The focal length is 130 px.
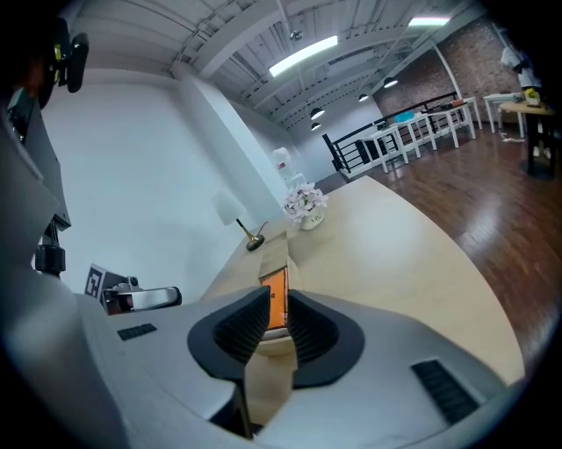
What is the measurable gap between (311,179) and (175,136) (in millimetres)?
4676

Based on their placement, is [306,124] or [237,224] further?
[306,124]

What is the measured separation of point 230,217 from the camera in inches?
27.54

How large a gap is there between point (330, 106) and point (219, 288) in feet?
19.240

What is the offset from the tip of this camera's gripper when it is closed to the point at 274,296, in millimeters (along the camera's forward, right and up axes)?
(165, -5, -111)

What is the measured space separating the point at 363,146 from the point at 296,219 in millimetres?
3186

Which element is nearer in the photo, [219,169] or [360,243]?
[360,243]

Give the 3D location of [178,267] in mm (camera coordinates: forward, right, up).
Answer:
(587, -538, -241)

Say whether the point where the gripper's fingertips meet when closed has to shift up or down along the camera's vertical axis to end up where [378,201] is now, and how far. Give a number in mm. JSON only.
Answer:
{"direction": "up", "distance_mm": 138}

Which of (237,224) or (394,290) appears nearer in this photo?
(394,290)

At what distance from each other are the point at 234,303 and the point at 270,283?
0.859 feet

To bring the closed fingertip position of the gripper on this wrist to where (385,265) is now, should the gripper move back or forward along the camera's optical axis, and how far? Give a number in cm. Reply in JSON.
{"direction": "forward", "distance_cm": 14.6}

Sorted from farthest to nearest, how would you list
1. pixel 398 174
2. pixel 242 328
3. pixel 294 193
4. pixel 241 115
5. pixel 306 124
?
pixel 306 124
pixel 241 115
pixel 398 174
pixel 294 193
pixel 242 328

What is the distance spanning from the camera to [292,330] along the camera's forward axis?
8.9 centimetres

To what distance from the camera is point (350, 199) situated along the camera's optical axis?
59.1 cm

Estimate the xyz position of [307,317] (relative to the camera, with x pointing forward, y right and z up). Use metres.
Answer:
(0.075, 0.018, -0.061)

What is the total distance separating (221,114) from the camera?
3.385ft

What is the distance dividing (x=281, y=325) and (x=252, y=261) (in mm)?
475

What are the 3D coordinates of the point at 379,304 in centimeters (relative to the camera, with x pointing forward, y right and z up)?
(19.5, 19.2, -15.8)

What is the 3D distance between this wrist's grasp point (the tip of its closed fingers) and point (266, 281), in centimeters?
25.2

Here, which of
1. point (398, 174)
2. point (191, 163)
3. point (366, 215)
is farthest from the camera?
point (398, 174)

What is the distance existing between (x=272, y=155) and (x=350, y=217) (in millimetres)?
1563

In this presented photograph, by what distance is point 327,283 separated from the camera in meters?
0.315

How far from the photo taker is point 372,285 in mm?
236

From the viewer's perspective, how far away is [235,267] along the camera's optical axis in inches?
28.27

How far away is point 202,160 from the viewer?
39.61 inches

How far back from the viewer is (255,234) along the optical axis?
0.983 metres
